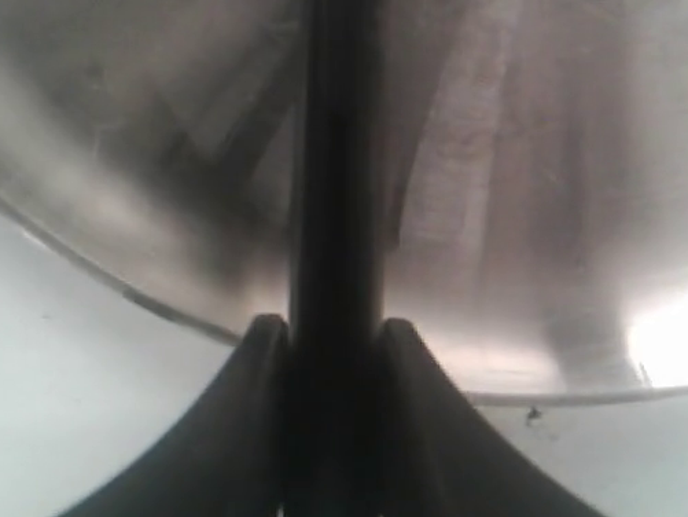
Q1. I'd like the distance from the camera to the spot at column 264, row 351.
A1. The camera is 10.1 cm from the spot at column 264, row 351.

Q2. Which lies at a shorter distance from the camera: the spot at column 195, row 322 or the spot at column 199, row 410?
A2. Should be the spot at column 199, row 410.

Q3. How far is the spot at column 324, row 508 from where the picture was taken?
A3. The depth is 10.6 cm.

